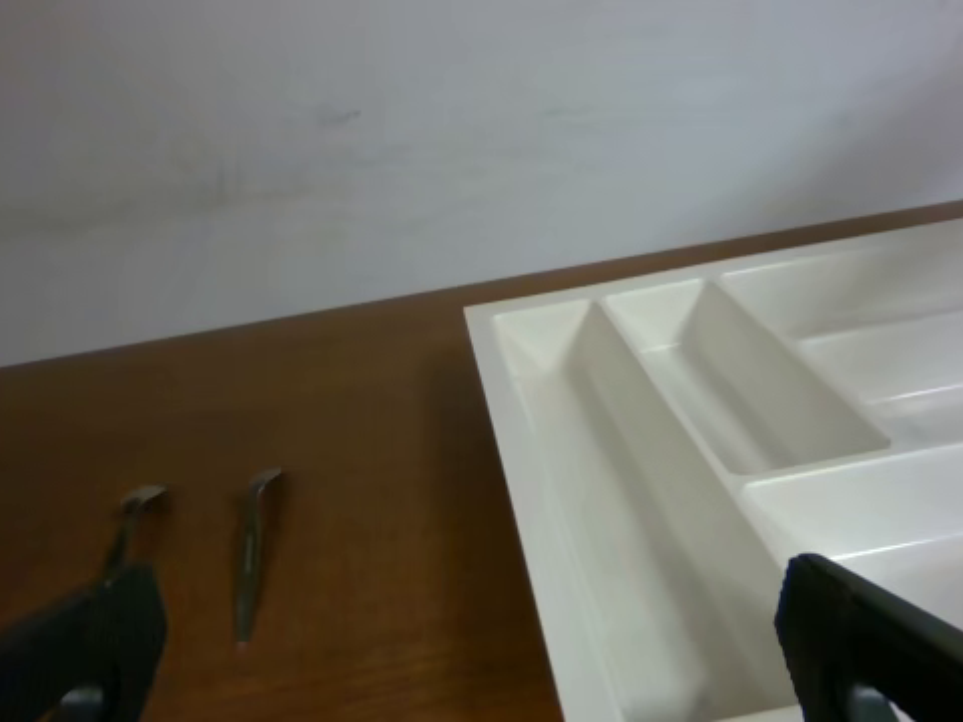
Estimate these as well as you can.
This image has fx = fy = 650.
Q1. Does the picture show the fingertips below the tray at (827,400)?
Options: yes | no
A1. yes

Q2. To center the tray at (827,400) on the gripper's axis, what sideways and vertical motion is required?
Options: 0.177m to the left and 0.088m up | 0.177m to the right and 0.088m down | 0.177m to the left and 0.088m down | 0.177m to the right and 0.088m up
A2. 0.177m to the right and 0.088m down

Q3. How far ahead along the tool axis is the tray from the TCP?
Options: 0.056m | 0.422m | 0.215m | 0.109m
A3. 0.215m

